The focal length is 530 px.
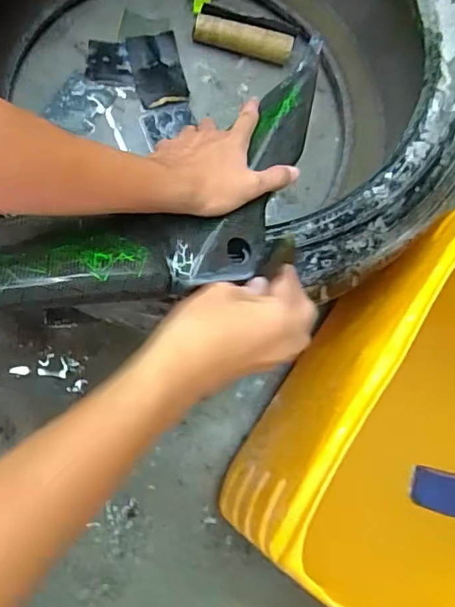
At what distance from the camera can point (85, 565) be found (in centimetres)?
59.6

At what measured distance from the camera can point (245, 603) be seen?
641 mm

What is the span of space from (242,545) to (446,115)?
508mm

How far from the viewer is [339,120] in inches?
30.65

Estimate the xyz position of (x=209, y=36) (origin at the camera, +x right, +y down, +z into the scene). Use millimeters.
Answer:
(-31, -391, 744)

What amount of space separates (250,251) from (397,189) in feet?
0.524

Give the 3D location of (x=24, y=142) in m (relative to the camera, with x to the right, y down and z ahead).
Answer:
(-0.119, -0.095, 0.280)

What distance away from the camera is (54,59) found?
2.290ft

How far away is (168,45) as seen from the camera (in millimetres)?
728

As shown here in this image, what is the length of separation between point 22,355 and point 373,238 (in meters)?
0.414

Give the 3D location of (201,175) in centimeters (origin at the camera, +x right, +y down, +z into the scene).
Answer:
(-2.5, -10.6, 42.1)

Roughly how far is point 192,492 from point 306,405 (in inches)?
7.72

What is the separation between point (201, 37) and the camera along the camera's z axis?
74.5 centimetres

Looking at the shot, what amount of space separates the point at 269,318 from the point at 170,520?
37.6cm

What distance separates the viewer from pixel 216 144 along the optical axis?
0.437m

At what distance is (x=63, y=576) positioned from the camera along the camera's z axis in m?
0.588

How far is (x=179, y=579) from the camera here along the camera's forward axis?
636mm
